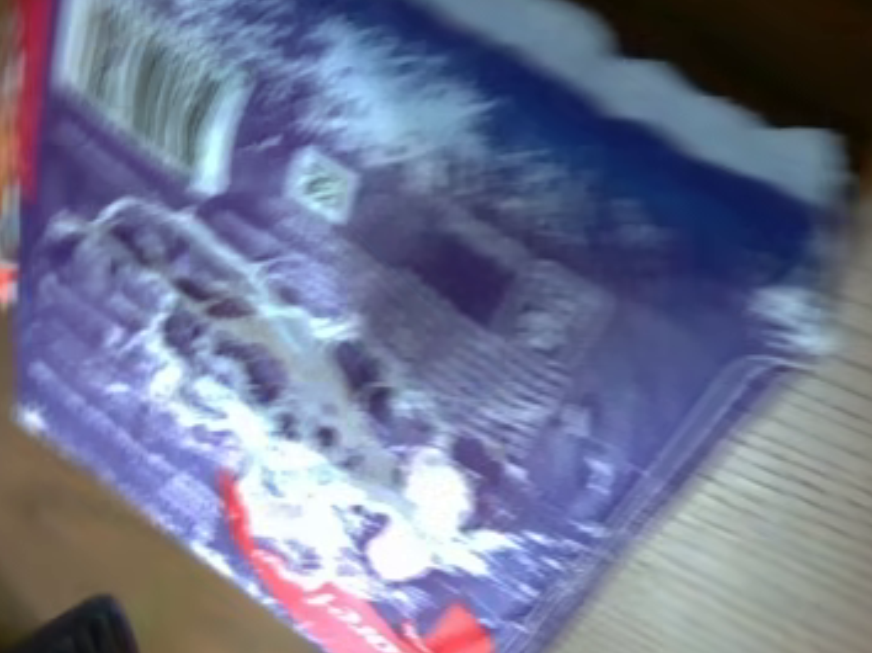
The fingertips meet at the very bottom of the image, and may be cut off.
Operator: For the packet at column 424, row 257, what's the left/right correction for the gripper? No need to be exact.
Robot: 1 centimeter left
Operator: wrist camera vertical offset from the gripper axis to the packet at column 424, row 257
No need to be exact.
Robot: 4 centimeters up
